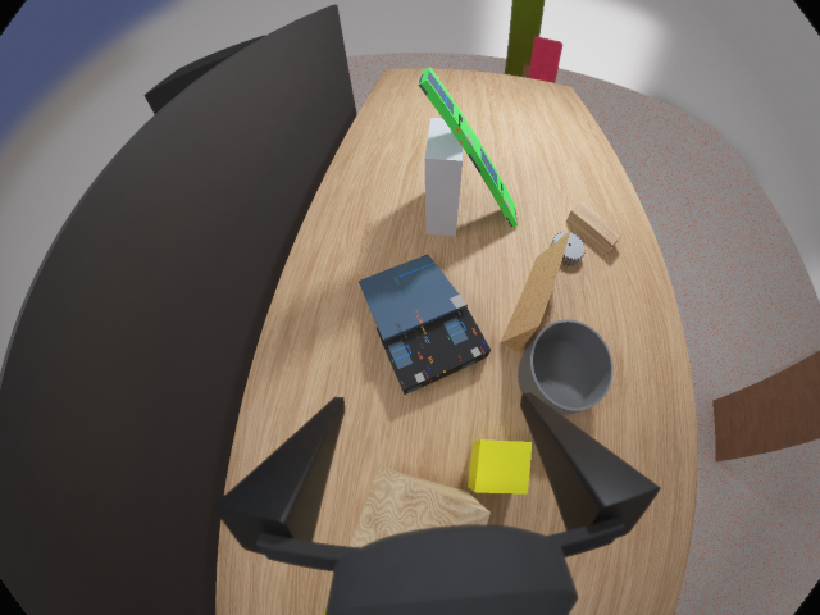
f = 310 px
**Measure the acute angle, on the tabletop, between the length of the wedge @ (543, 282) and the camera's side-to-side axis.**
60°

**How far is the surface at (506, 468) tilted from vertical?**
90°

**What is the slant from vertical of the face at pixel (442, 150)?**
90°

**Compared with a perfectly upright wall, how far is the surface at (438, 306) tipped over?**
73°

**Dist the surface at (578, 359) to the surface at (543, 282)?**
4.2 inches

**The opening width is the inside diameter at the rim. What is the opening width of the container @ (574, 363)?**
3.8 inches

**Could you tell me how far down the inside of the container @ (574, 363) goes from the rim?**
1.9 inches

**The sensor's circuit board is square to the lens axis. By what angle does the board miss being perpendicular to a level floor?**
63°

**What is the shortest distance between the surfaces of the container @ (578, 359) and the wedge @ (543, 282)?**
0.2 inches

